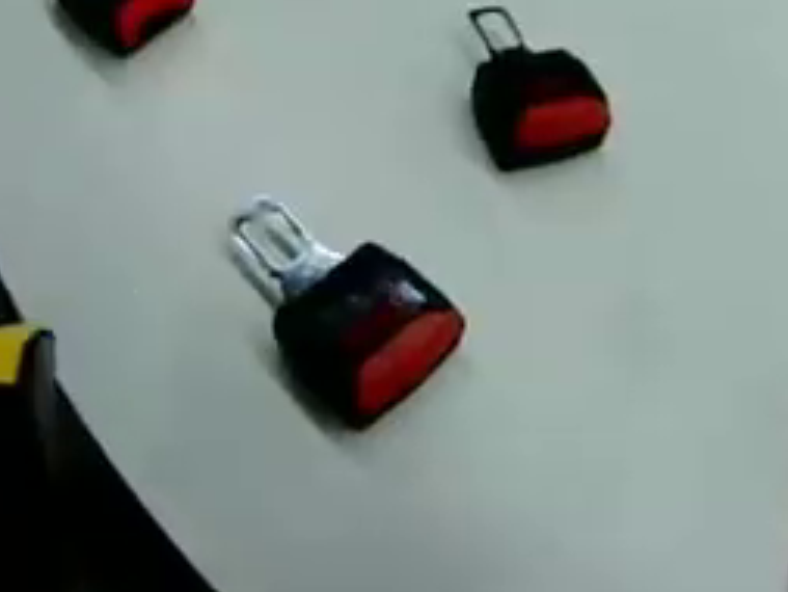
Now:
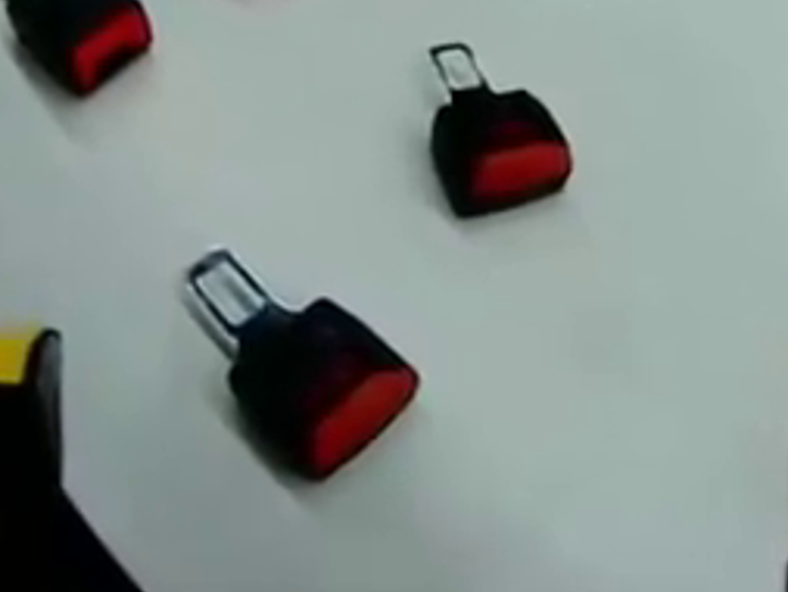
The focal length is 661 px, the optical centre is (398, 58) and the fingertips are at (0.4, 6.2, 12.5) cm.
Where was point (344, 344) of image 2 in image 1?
[389, 287]
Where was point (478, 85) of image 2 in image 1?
[516, 46]
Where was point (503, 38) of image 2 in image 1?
[539, 5]
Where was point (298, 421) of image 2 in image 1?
[342, 366]
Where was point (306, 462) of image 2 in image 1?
[350, 410]
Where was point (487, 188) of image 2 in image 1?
[529, 142]
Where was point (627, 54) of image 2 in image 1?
[658, 23]
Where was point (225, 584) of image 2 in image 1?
[263, 539]
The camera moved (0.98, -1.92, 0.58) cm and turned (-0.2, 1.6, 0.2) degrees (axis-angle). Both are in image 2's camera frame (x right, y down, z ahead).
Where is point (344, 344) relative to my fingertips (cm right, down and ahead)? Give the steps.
Match in image 1: (389, 287)
Lens distortion: too large to triangulate
Depth ≈ 19.9 cm
Right of the camera ≈ -1.8 cm
Down from the camera ≈ 9.2 cm
Offset = (right, down, depth) - fingertips = (-1.8, 9.2, 19.9) - (0.4, 6.2, 12.5) = (-2.2, 3.0, 7.4) cm
If I closed now, would that point be between the fingertips? no
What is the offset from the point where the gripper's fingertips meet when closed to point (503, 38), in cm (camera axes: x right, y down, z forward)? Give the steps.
Match in image 1: (539, 5)
Lens distortion: small
Corrected for the turn = (539, 5) rotated by (0.2, -1.6, -0.2) degrees = (520, 3)
Shift in y = 3 - 38 = -35 px
Pixels from centre = 3 - 58 = -55 px
Depth = (focal length · move down - pixels from centre · move ahead) / shift = (661 · (-1.92) - (-55) · 0.58) / (-35) = (-1269.12 - (-31.9)) / (-35) = -1237.22 / (-35) = 35.3 cm
Right of the camera = (x - centre x) · depth / focal length = (503 - 398) · 35.3 / 661 = 5.6 cm
Down from the camera = (y - centre y) · depth / focal length = (38 - 58) · 35.3 / 661 = -1.1 cm
Offset = (right, down, depth) - fingertips = (5.6, -1.1, 35.3) - (0.4, 6.2, 12.5) = (5.2, -7.3, 22.8) cm
If I closed now, would that point be between the fingertips? no
